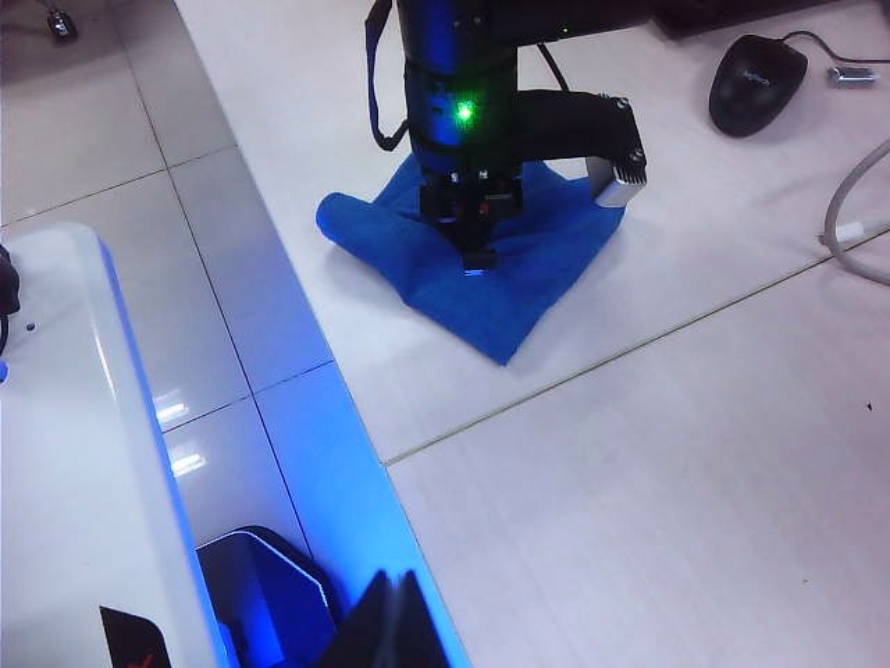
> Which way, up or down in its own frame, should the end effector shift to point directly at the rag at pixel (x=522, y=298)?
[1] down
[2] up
[1] down
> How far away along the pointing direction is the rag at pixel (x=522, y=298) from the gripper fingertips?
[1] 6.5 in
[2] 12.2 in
[2] 12.2 in
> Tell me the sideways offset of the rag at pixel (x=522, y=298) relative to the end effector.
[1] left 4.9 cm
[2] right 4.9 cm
[2] right 4.9 cm
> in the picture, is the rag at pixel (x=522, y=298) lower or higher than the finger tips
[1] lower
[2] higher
[2] higher
